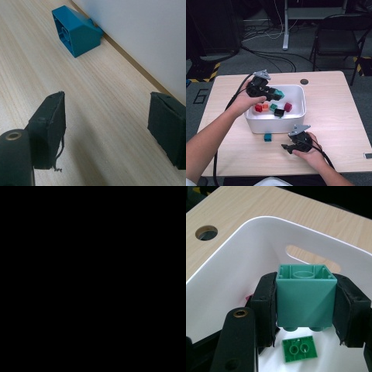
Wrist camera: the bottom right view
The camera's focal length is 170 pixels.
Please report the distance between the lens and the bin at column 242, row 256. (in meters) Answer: The bin at column 242, row 256 sits about 0.223 m away.
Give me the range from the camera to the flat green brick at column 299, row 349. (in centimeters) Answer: It's 24.8 cm away.
